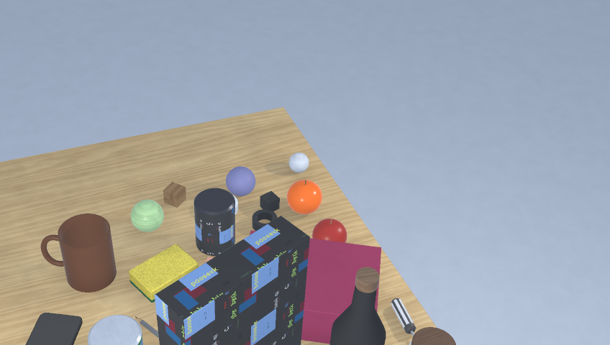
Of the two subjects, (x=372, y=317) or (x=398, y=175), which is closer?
(x=372, y=317)

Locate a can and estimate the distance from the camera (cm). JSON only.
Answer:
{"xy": [214, 221], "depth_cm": 134.0}

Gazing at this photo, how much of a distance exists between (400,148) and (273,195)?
1.294m

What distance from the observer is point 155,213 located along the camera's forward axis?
140.7 centimetres

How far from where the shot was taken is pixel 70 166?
1.578 meters

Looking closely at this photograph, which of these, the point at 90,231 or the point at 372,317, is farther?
the point at 90,231

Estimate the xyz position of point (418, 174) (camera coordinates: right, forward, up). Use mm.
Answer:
(393, 2613, -6)

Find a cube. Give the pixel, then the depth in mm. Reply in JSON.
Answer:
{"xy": [270, 201], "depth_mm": 1486}

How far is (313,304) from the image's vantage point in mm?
1223

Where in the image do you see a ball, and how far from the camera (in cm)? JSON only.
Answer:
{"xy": [298, 162], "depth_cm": 157.6}

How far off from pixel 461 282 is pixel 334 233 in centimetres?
96.1

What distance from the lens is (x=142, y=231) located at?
55.96 inches

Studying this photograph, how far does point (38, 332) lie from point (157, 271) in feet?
0.716

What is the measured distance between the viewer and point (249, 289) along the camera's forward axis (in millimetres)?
984

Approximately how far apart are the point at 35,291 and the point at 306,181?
0.532m

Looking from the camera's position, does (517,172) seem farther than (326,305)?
Yes

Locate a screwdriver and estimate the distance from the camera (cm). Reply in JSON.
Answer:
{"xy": [403, 315], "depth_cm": 129.0}

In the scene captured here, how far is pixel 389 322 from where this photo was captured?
4.274 feet

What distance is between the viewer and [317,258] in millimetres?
1304

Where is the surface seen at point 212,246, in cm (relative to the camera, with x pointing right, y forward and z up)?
(-16.9, 138.1, -13.7)

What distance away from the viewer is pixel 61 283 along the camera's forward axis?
1.328 m
